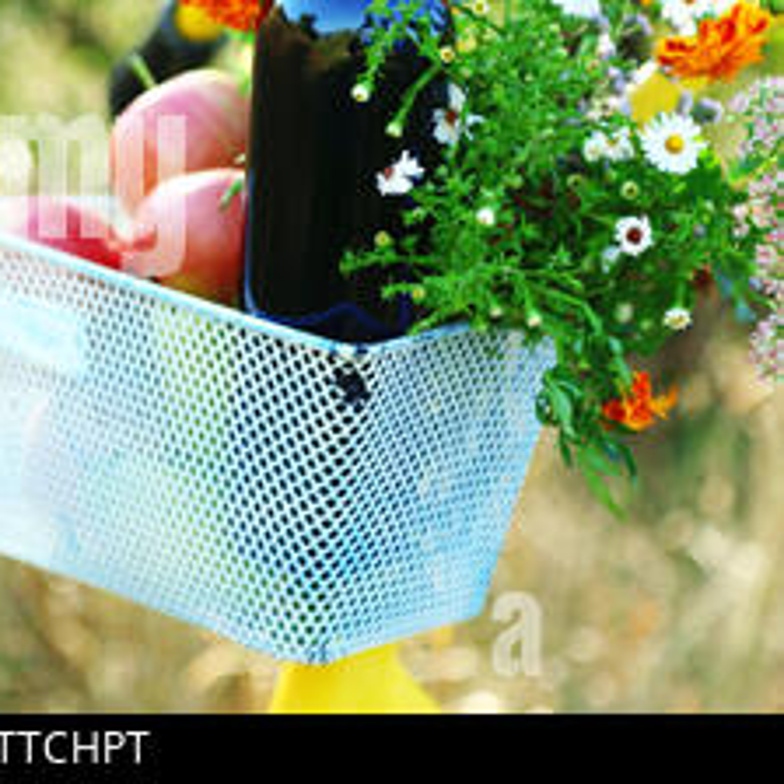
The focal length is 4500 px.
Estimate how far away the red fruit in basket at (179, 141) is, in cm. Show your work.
Endpoints: (109, 163), (248, 102)
Actual size: about 5.8 cm
Apparent size = sqrt((248 - 109)^2 + (163 - 102)^2) = 152 px
Distance = focal length * actual size / apparent size = 4500 * 5.8 / 152 = 171.7 cm
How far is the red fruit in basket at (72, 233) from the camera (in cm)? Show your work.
Endpoints: (9, 217), (121, 257)
Actual size: about 4.6 cm
Apparent size = sqrt((121 - 9)^2 + (257 - 217)^2) = 119 px
Distance = focal length * actual size / apparent size = 4500 * 4.6 / 119 = 173.9 cm
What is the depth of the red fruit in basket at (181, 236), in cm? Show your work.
Endpoints: (224, 168), (225, 305)
Actual size: about 5.1 cm
Apparent size = sqrt((225 - 224)^2 + (305 - 168)^2) = 137 px
Distance = focal length * actual size / apparent size = 4500 * 5.1 / 137 = 167.5 cm
